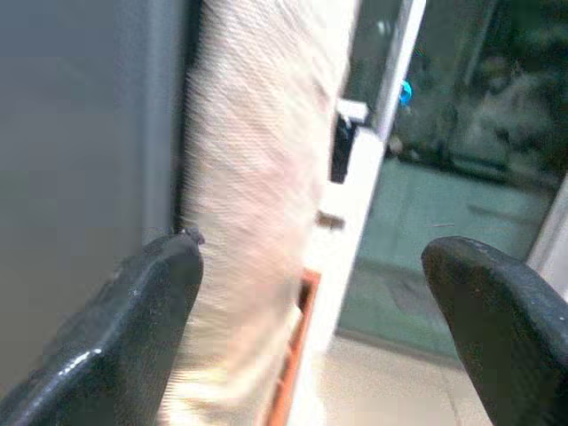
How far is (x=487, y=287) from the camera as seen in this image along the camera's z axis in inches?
2.84

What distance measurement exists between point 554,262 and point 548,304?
1186 millimetres

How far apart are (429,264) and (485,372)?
0.031 meters

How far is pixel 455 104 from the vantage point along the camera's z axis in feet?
3.273

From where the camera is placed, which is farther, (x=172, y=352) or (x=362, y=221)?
(x=362, y=221)

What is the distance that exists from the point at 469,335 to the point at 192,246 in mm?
69

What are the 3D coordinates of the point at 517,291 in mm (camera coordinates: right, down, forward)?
(42, 14, 65)

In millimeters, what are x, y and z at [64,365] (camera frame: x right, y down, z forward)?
(-34, 23, 54)

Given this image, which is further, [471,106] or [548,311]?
[471,106]

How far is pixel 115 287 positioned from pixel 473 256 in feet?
0.245

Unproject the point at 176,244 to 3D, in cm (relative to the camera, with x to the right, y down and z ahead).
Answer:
(-2.7, 0.8, 8.7)

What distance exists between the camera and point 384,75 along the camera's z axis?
95.8 centimetres

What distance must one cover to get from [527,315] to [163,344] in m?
0.069

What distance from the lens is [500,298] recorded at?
68 millimetres

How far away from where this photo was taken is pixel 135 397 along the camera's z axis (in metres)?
0.065

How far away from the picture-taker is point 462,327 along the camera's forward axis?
0.269ft

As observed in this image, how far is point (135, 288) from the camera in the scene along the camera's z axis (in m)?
0.067

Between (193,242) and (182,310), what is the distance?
0.019 meters

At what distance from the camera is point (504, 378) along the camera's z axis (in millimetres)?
67

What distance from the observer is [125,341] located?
6.1cm
